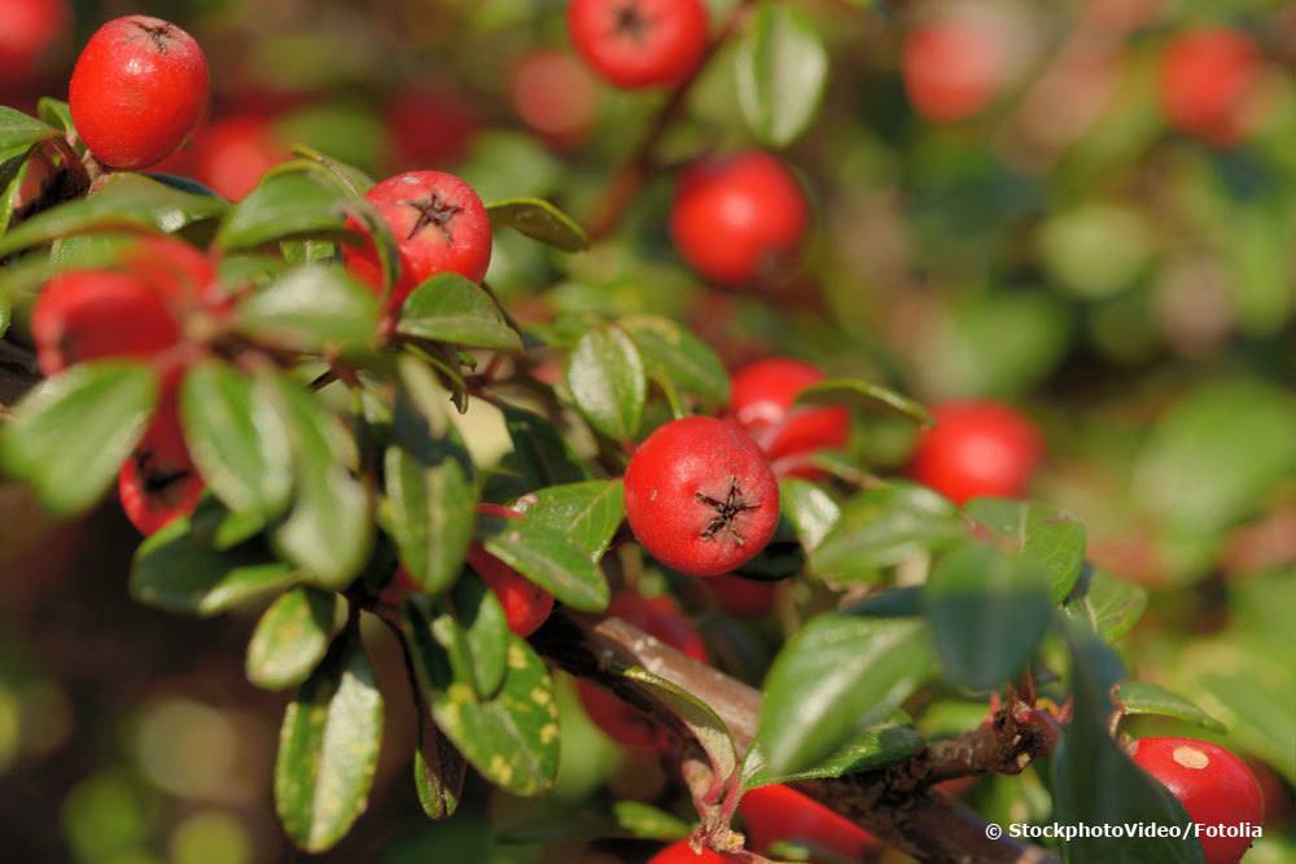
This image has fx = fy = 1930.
Quick question, how long is the glossy green leaf @ (329, 748)?
about 0.4 in
how wide the glossy green leaf @ (329, 748) is?
about 0.2 in
